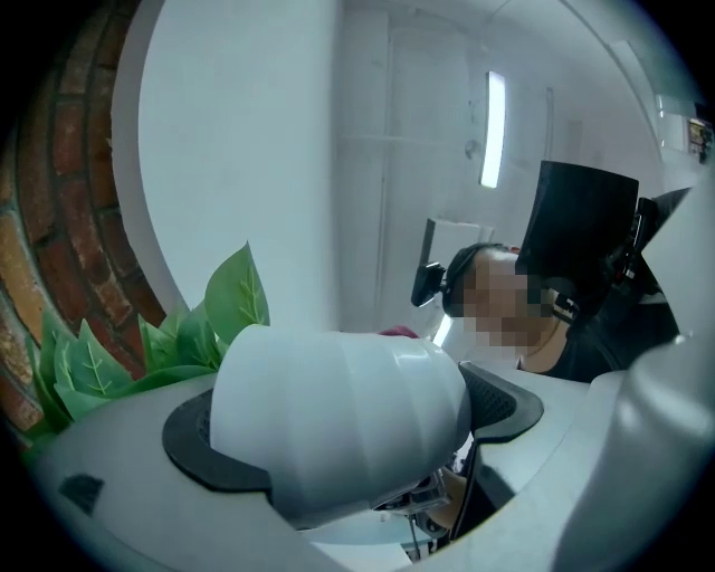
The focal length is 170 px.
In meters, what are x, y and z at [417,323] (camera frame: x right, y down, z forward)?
(0.824, 0.595, 2.559)

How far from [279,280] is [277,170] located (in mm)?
354

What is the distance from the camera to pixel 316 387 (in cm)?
5.3

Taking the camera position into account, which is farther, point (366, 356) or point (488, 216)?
point (488, 216)

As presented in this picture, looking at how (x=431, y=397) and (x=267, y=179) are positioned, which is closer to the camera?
(x=431, y=397)

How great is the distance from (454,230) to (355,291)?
1403 mm

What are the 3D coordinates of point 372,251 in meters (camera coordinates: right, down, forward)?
(0.093, -0.401, 1.983)

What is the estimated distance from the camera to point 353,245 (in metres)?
1.93

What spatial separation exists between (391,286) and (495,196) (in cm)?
172.6

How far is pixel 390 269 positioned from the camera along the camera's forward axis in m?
2.12

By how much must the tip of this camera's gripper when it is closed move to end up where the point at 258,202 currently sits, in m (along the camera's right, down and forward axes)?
(-0.276, -0.263, 0.253)

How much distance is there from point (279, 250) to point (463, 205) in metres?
1.97

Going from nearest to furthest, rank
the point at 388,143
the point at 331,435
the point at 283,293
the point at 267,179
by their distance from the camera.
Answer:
the point at 331,435 → the point at 267,179 → the point at 283,293 → the point at 388,143

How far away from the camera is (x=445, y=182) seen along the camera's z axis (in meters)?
1.55

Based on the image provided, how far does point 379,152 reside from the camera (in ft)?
4.60

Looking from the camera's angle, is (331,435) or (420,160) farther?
(420,160)

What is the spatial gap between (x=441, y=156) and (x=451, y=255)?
1.04 meters

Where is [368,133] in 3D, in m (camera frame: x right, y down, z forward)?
(0.032, -1.457, 1.297)

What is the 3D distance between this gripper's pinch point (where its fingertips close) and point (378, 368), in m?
0.05

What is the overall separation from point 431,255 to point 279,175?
154.2 cm

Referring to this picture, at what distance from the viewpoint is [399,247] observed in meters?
1.96

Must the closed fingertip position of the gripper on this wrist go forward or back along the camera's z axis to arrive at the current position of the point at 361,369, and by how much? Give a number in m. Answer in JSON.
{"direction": "back", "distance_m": 0.049}

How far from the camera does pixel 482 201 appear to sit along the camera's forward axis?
161.2cm

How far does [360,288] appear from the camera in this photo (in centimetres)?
226.5

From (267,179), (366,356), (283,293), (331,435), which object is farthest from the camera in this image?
(283,293)

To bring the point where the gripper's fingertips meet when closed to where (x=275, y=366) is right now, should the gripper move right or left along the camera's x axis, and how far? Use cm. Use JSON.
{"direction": "left", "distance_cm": 4.1}

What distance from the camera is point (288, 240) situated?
0.58 m
